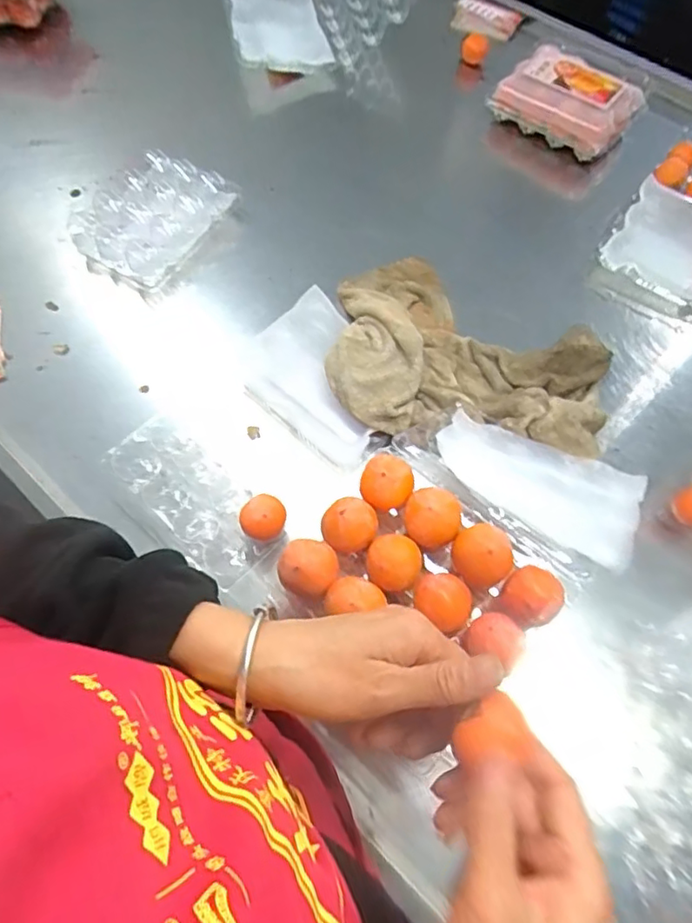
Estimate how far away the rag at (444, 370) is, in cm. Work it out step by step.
Endpoints: (325, 363), (605, 415)
Actual span ≈ 32.7 cm
Span in the image = sqrt((605 - 325)^2 + (415 - 363)^2) = 285 px
Focal length ≈ 580 px
Depth = focal length * actual span / span in the image = 580 * 32.7 / 285 = 66.5 cm
